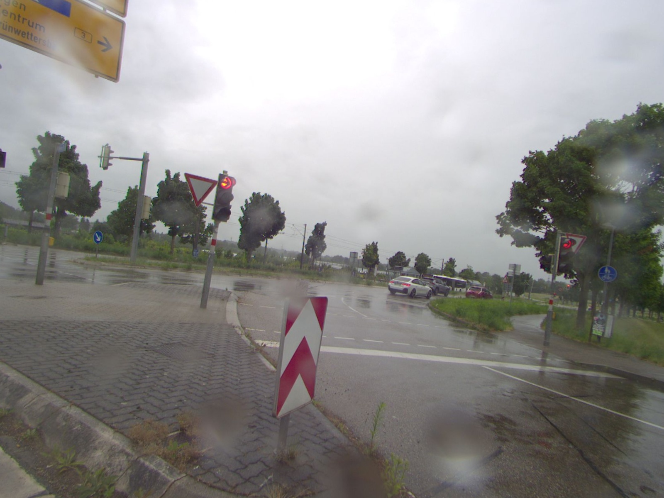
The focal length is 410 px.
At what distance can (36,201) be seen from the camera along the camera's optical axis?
35.9m

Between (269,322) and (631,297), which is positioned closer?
(269,322)

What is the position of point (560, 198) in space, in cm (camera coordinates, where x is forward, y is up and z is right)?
(1698, 199, 935)

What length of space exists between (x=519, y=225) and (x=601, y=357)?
970 centimetres

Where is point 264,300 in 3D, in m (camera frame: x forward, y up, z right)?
(14.62, -1.78, -2.44)

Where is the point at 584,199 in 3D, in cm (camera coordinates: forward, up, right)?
(1727, 198, 1051)

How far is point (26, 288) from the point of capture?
9.26 metres

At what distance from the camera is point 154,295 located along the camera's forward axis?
37.3 ft

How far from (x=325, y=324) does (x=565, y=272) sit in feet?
26.5

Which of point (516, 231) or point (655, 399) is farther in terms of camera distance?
point (516, 231)

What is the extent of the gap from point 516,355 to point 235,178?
8477 mm

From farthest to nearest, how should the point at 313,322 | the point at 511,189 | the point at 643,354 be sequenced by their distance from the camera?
the point at 511,189
the point at 643,354
the point at 313,322

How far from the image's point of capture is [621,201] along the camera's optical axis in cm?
1650

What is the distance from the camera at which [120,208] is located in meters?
55.1

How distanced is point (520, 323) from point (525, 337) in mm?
7117

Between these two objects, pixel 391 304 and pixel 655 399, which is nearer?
pixel 655 399

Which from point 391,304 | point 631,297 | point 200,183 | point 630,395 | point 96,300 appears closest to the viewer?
point 630,395

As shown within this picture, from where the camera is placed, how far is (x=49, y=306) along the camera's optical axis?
7.55 metres

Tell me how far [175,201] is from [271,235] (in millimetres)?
13309

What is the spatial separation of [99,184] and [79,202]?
232cm

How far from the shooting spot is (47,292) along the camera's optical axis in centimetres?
921

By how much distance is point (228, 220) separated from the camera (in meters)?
10.2

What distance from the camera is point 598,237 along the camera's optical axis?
1830 cm
